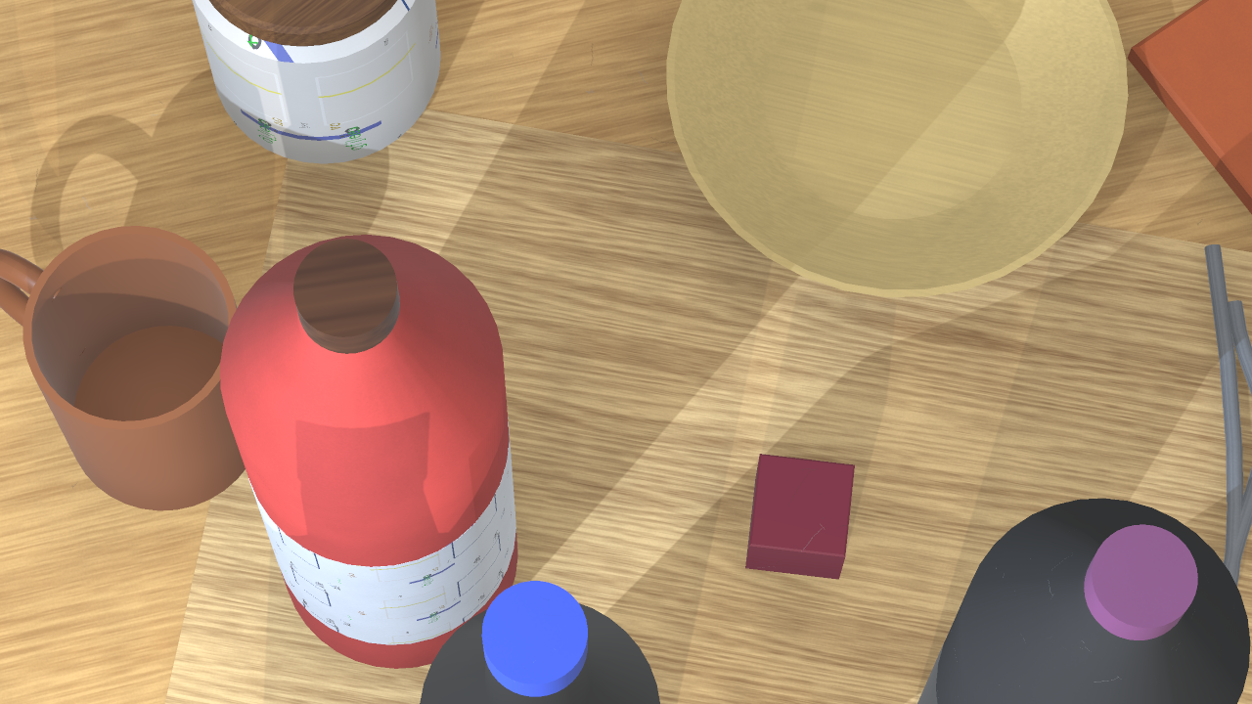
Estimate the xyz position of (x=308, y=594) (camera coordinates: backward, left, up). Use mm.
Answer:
(-1223, 111, -84)

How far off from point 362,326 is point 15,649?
1.134 ft

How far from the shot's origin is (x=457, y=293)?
1077 mm

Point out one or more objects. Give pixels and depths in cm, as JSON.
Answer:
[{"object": "mug", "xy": [132, 361], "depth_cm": 132.5}]

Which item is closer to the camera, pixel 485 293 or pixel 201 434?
pixel 201 434

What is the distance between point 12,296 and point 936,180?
1.161ft

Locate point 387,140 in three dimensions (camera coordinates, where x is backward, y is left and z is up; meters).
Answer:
(-1.345, 0.091, 0.081)

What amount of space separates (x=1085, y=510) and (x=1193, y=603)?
0.185 feet

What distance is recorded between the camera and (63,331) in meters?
1.27

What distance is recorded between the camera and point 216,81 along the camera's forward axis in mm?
1332

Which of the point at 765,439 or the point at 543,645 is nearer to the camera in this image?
the point at 543,645

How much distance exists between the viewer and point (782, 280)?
4.402 ft

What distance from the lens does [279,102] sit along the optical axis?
1291mm

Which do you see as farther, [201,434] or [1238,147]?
[1238,147]

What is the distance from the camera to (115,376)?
1.32 metres

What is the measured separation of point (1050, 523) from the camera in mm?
1059

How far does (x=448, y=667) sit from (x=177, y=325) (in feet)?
0.94

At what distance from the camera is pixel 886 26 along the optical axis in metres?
1.37
